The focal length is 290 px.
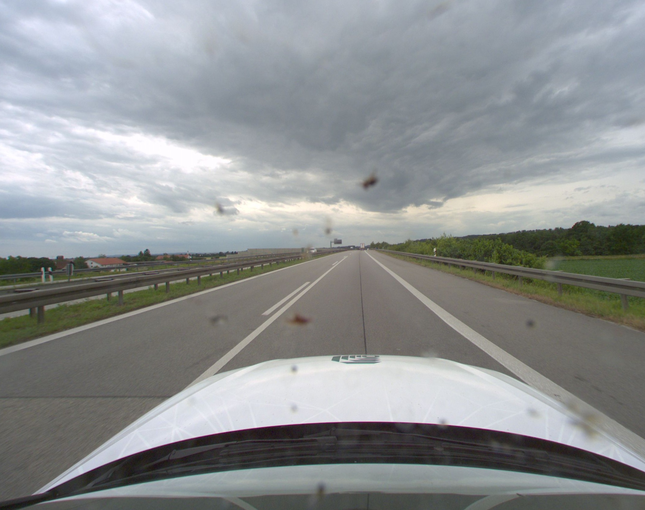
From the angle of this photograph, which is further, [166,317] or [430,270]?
[430,270]

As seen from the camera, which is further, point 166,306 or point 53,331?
point 166,306

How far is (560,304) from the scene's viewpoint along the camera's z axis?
6.49m

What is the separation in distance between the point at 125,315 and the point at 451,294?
8745 mm

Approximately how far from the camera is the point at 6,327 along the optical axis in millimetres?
6466

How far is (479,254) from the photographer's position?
20724 mm

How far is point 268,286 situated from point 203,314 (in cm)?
500

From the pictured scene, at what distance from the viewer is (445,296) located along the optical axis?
27.1 feet

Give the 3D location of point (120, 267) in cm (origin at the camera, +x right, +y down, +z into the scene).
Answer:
(-2046, 119, 3242)

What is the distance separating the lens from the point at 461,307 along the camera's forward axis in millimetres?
6874

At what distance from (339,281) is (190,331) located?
25.4ft

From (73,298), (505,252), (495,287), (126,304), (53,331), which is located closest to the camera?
(53,331)

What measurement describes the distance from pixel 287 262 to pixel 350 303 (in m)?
20.6

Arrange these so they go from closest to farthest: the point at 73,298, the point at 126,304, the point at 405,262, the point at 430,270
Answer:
the point at 73,298 < the point at 126,304 < the point at 430,270 < the point at 405,262

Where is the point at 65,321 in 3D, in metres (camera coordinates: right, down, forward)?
(-5.29, 1.35, 6.73)

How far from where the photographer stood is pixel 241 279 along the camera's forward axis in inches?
579

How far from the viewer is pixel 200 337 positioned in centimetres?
529

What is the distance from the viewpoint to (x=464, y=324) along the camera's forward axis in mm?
5372

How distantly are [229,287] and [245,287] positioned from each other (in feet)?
1.96

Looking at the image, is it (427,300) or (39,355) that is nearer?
(39,355)

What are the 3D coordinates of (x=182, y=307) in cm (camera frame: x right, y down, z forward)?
(-360, 134, 811)

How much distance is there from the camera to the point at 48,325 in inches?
254

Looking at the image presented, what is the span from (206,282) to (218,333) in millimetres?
8500
